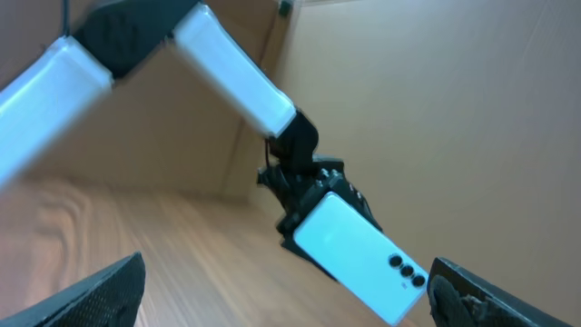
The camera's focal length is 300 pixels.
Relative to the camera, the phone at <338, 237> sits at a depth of 34 cm.
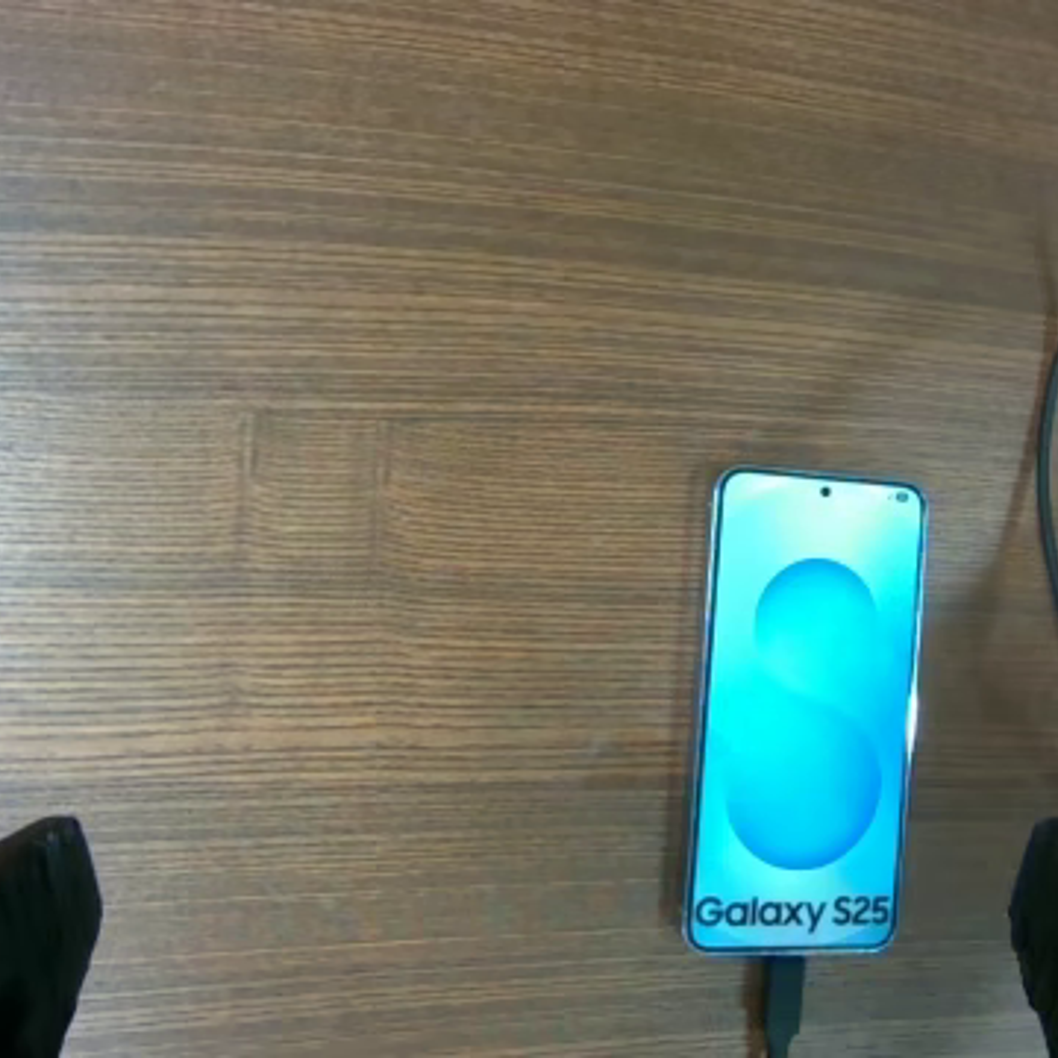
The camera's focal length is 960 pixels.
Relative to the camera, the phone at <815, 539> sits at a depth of 29 cm.
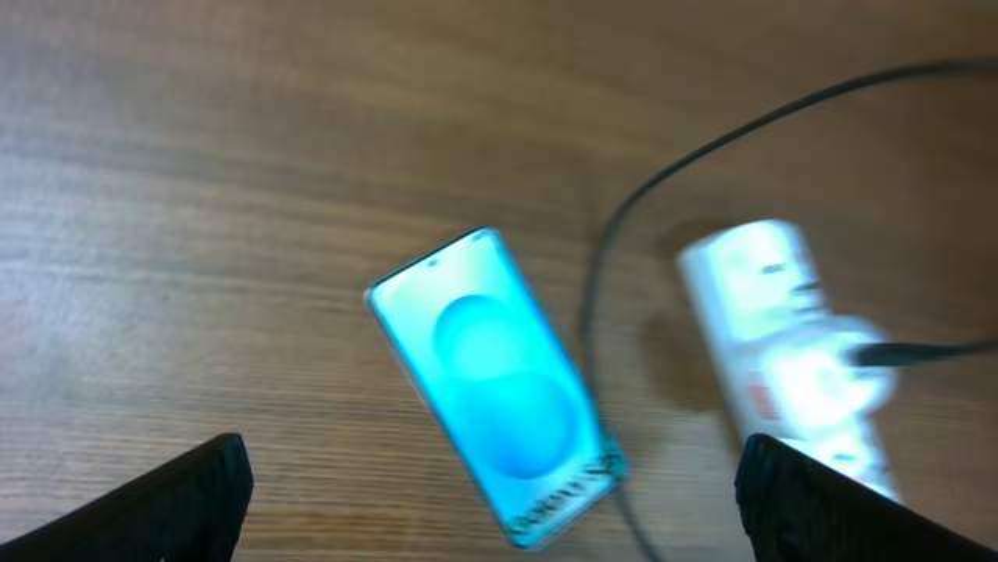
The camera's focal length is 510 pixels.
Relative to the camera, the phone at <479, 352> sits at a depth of 25 cm.
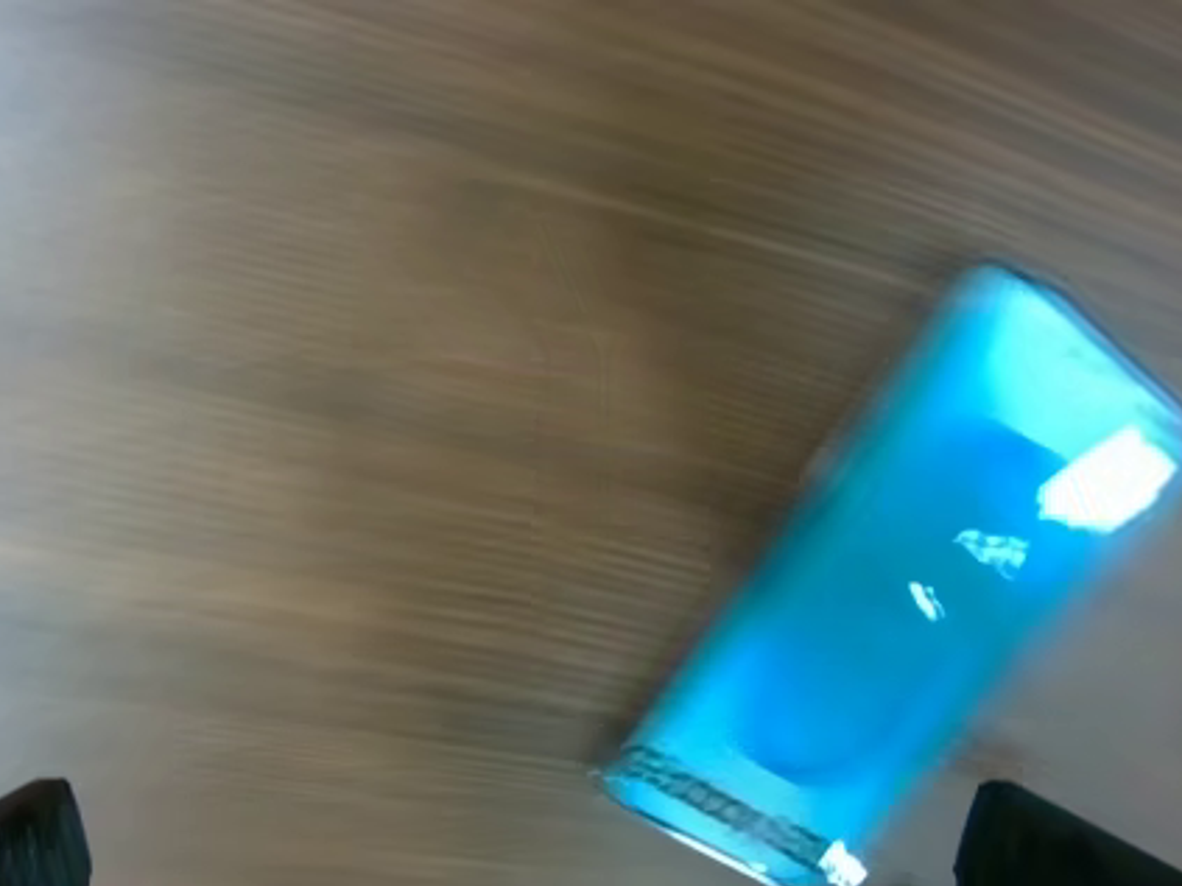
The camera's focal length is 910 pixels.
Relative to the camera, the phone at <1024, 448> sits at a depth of 20 cm.
